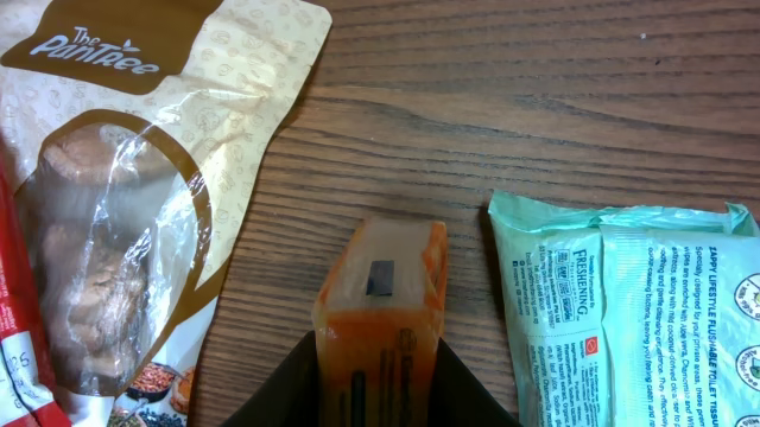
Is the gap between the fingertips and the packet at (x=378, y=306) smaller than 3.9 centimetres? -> yep
